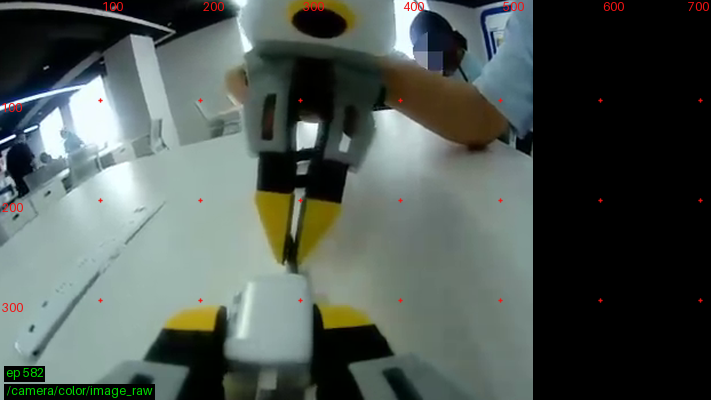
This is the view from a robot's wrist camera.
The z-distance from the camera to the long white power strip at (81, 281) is 18.1 cm.
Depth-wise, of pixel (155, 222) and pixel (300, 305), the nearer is pixel (300, 305).
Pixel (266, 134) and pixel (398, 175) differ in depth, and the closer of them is pixel (266, 134).
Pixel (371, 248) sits 15.9 cm from the camera.
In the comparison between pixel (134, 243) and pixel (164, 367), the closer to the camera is pixel (164, 367).
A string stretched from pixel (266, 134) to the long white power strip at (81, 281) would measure 22.7 cm.
